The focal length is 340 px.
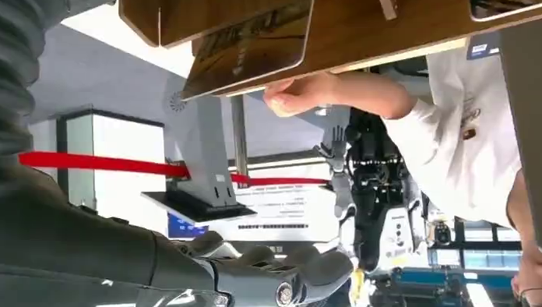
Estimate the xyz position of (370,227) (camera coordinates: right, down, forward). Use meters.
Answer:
(0.568, 0.423, 1.936)

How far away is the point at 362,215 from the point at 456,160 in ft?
3.99

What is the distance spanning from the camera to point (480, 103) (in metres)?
0.77

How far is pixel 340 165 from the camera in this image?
6.436 feet

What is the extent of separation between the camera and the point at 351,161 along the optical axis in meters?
2.04

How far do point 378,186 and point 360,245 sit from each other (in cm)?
35.9

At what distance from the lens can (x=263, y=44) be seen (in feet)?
0.42

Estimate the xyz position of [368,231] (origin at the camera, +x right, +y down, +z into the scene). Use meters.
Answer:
(0.559, 0.445, 1.934)

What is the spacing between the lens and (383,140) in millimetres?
2083

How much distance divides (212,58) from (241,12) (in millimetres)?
22

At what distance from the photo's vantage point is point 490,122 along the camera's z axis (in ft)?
2.45

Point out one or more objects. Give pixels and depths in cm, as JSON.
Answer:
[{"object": "tray", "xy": [257, 44], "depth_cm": 13.1}]

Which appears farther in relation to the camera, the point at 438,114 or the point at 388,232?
the point at 388,232

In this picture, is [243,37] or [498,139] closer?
[243,37]

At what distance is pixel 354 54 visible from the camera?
0.479ft

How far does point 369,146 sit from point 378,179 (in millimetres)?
200

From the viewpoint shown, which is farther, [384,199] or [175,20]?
[384,199]

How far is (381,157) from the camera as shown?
2.05m
